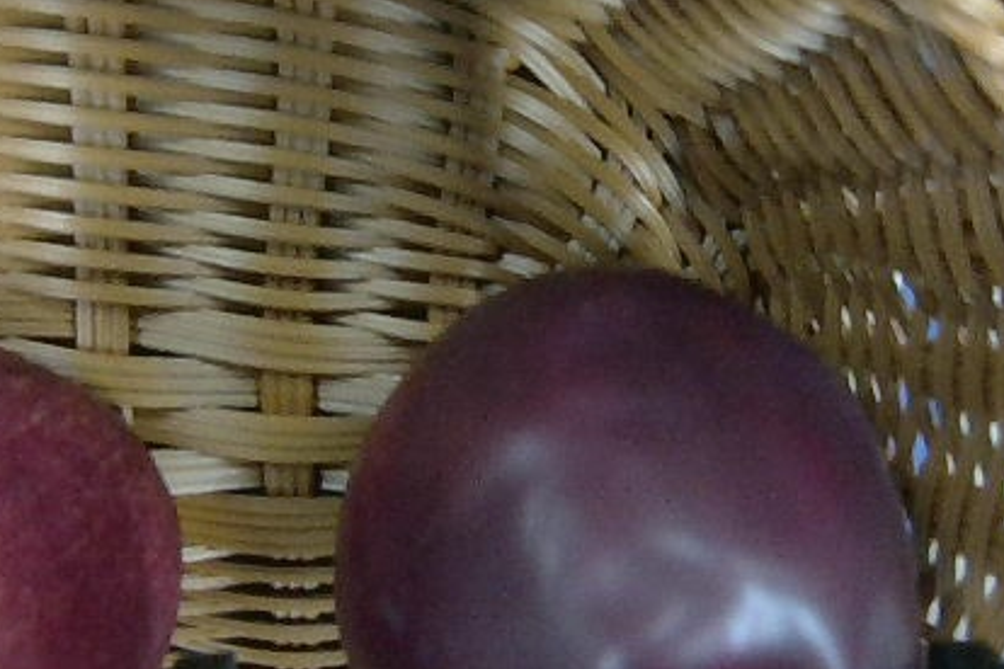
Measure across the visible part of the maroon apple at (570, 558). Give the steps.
Actual span ≈ 7.5 cm
Opposite edges: (338, 558), (915, 558)
Span in the image = 915 - 338 = 577 px
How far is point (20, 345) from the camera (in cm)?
18.2
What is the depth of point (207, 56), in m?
0.176
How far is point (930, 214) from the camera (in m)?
0.154
